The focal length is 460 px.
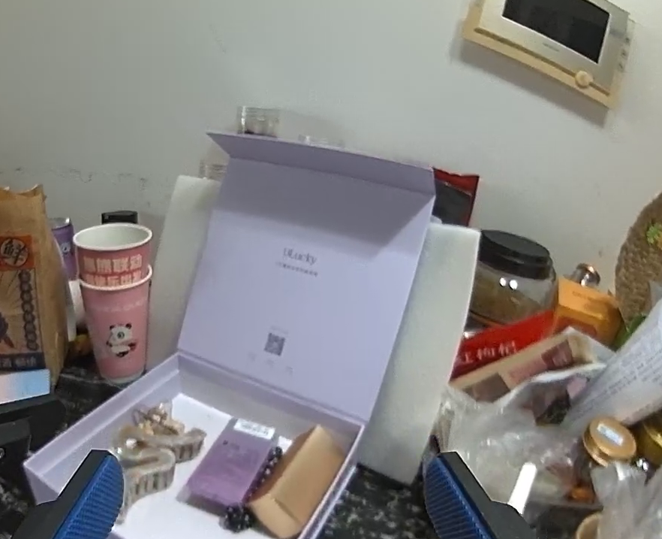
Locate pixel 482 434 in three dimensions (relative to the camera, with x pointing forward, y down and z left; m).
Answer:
(0.347, 0.130, -0.127)

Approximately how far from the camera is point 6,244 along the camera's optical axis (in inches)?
15.52

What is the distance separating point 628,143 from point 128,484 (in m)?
0.769

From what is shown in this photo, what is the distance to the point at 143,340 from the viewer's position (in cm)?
51.0

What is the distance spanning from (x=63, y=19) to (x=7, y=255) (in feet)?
1.577

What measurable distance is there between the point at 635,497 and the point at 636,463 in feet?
0.387

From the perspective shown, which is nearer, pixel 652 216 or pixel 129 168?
pixel 652 216

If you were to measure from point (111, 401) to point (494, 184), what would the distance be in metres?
0.565

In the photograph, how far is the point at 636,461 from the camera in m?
0.352

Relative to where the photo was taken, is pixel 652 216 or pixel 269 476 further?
pixel 652 216

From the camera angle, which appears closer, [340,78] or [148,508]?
[148,508]

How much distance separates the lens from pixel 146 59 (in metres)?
0.627

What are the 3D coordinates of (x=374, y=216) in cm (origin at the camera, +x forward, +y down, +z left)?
(43.9, -5.1, -4.1)

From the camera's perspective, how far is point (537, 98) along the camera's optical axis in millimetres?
584

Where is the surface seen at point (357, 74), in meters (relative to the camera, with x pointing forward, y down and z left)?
(0.608, -0.274, -0.043)

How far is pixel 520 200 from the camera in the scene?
25.02 inches

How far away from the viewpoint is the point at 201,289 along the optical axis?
484 mm

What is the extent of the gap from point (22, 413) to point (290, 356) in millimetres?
332

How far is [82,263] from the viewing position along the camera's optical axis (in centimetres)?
44.0

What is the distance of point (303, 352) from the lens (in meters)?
0.444

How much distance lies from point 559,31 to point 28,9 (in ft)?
2.792

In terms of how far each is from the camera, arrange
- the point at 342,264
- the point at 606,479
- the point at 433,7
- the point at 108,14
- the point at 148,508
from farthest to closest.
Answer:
the point at 108,14
the point at 433,7
the point at 342,264
the point at 148,508
the point at 606,479

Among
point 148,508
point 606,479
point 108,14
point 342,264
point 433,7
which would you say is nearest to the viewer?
point 606,479
